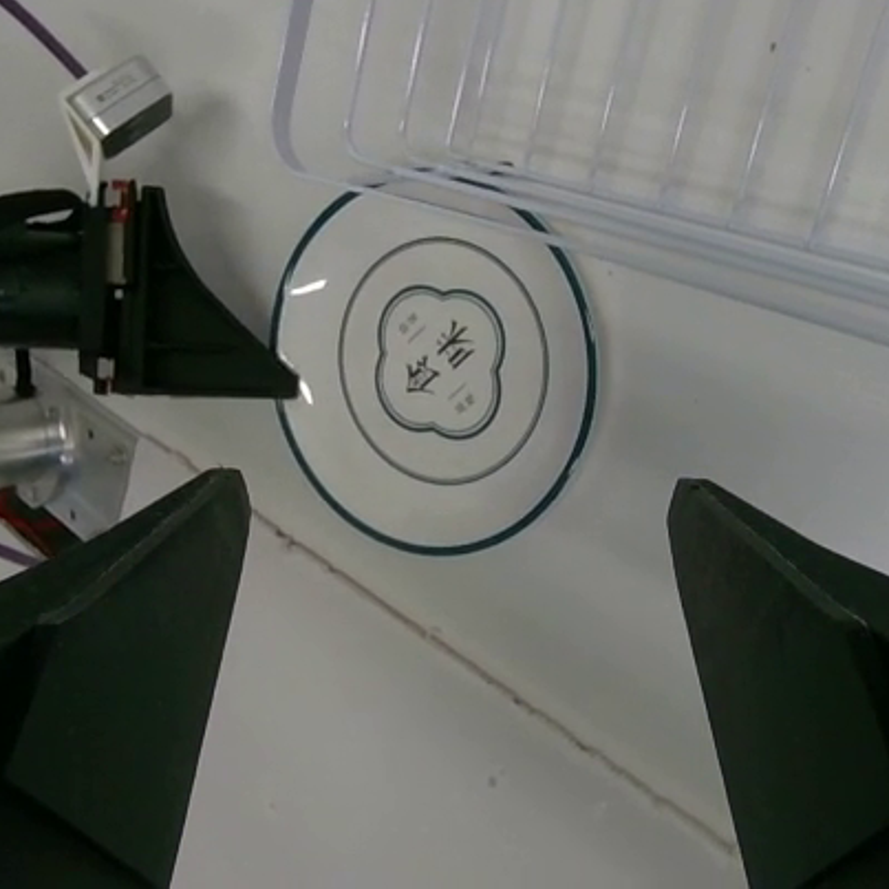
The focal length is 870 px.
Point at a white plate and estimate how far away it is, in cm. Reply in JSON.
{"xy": [435, 336], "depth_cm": 42.0}
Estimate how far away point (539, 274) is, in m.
0.39
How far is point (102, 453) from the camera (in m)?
0.55
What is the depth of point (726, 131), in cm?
34.2
